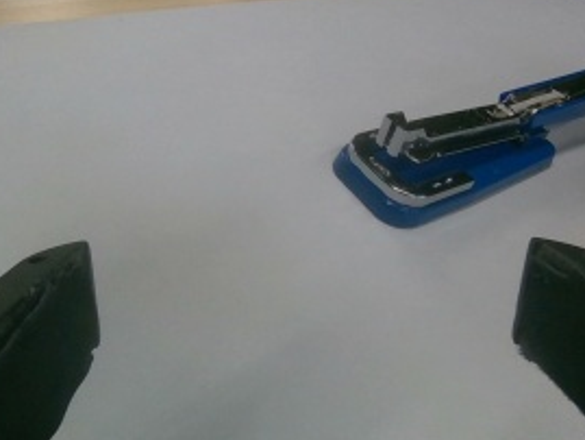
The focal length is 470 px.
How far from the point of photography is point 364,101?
1.017 ft

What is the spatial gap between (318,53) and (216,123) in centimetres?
12.4

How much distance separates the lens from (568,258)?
7.5cm

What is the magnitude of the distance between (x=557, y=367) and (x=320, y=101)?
0.247 meters

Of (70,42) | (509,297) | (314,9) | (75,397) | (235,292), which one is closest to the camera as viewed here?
(75,397)

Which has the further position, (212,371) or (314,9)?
(314,9)

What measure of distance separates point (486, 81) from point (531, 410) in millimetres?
261

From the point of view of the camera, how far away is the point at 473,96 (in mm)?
341

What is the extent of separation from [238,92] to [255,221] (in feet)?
0.363

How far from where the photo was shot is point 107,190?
21.1 cm

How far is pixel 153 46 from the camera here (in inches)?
12.35

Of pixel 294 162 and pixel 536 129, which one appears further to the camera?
pixel 536 129

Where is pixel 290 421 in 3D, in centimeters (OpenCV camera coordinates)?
(-0.1, 6.6, 15.2)

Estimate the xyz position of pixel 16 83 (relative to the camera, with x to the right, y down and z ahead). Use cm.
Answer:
(-15.6, -7.7, 25.7)

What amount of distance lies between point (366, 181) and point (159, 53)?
171mm

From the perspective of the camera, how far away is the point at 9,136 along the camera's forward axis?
225 millimetres

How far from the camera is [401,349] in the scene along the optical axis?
180mm

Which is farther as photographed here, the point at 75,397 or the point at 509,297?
the point at 509,297

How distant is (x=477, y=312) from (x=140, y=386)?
0.137 m

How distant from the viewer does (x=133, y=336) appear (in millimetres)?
163

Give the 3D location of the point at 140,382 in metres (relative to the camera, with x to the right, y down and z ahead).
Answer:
(-0.050, 0.054, 0.151)

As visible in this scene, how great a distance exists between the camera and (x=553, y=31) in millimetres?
467

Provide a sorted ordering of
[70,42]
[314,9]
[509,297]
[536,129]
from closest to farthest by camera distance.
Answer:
[509,297], [536,129], [70,42], [314,9]
